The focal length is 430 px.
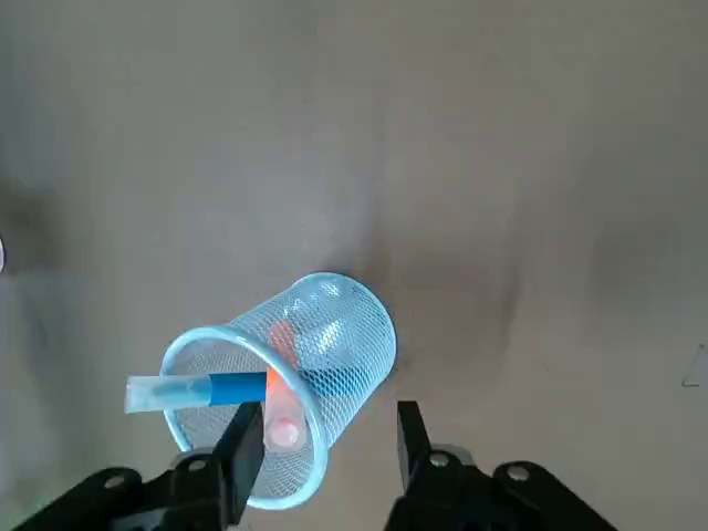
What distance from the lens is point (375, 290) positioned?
0.809 feet

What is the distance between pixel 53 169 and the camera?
34.0 cm

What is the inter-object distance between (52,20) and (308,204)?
232 mm

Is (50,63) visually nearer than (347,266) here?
No

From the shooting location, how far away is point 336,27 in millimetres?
215

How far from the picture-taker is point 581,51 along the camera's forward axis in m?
0.18

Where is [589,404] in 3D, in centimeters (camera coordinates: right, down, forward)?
(11.8, 6.9, 21.4)

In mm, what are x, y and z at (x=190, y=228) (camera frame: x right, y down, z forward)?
(-113, -27, 295)

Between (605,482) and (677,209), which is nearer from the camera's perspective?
(677,209)

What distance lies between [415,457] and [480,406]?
0.14 m

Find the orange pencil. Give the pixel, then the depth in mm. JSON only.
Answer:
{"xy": [284, 412], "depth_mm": 172}

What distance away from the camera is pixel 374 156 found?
0.23 m

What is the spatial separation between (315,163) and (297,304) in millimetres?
82

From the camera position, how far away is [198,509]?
0.272 feet

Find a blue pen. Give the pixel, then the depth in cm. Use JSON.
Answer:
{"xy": [211, 389], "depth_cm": 19.2}

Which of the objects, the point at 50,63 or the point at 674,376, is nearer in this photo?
the point at 674,376

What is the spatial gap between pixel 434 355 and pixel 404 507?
0.17 m

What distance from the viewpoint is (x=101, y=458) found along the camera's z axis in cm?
43.0

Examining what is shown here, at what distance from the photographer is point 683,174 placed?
0.17m
